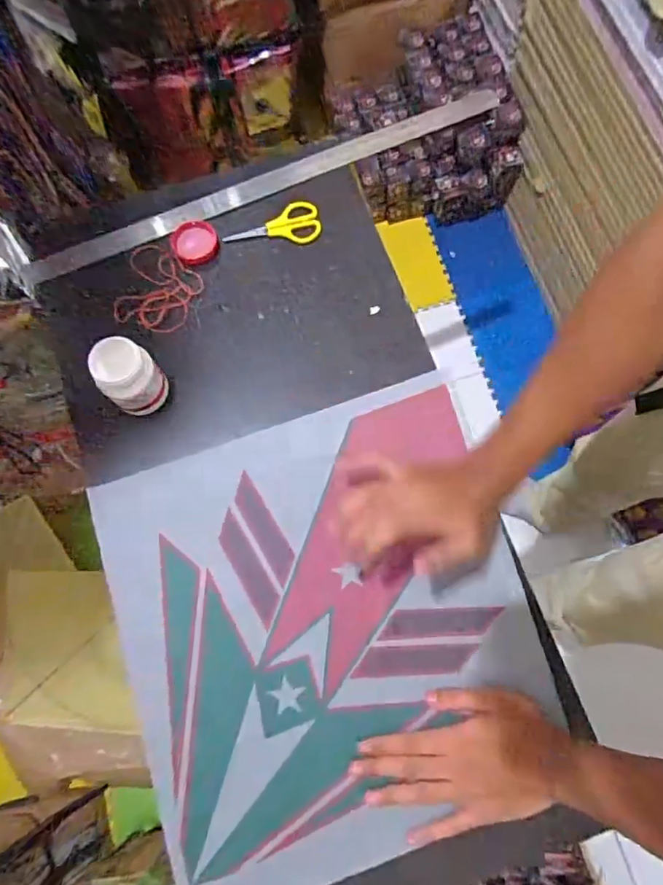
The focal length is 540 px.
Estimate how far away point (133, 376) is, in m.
0.529
